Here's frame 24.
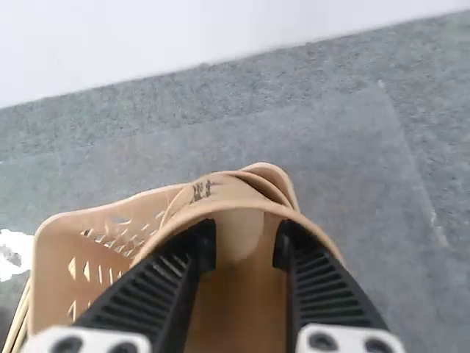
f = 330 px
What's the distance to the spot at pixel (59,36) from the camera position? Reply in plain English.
The depth of the spot at pixel (59,36) is 372 mm.
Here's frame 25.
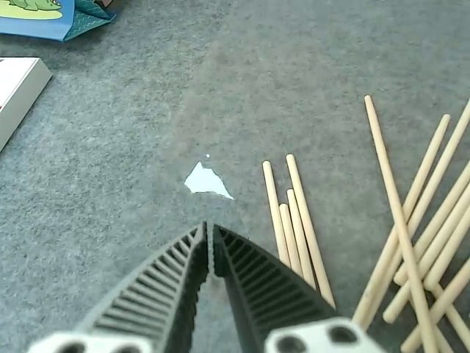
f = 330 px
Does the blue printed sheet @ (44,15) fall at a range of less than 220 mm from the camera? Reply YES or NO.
NO
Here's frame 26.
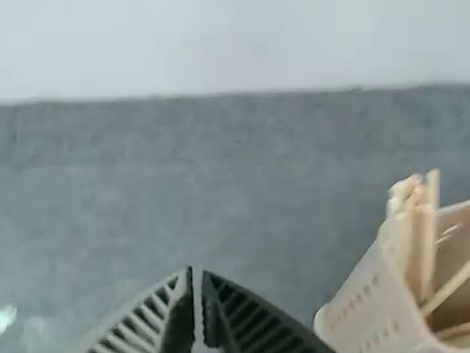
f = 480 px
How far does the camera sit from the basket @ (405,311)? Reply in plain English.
In this image, the depth of the basket @ (405,311) is roughly 236 mm.
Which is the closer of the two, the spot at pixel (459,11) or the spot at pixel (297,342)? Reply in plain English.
Of the spot at pixel (459,11) and the spot at pixel (297,342), nearest the camera position is the spot at pixel (297,342).
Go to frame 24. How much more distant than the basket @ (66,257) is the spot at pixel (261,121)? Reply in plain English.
The spot at pixel (261,121) is farther from the camera than the basket @ (66,257) by 189 mm.
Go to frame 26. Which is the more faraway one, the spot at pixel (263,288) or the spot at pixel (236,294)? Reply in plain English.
Checking the spot at pixel (263,288) against the spot at pixel (236,294), the farther from the camera turns out to be the spot at pixel (263,288).
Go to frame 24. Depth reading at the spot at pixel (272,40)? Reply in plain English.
The picture puts the spot at pixel (272,40) at a depth of 432 mm.
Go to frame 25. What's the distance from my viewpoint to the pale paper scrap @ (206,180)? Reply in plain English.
As far as I can tell, the pale paper scrap @ (206,180) is 245 mm from the camera.
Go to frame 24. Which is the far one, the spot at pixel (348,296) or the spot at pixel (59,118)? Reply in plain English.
Measured from the camera, the farther of the spot at pixel (348,296) and the spot at pixel (59,118) is the spot at pixel (59,118).
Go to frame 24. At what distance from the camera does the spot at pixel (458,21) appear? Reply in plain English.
From where the picture was taken, the spot at pixel (458,21) is about 430 mm away.
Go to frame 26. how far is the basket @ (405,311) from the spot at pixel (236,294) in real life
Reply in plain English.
Straight-line distance, the spot at pixel (236,294) to the basket @ (405,311): 150 mm.
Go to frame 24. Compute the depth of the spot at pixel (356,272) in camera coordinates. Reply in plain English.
In camera coordinates, the spot at pixel (356,272) has a depth of 311 mm.
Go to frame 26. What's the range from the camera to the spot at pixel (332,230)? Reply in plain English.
The distance from the camera to the spot at pixel (332,230) is 433 mm.
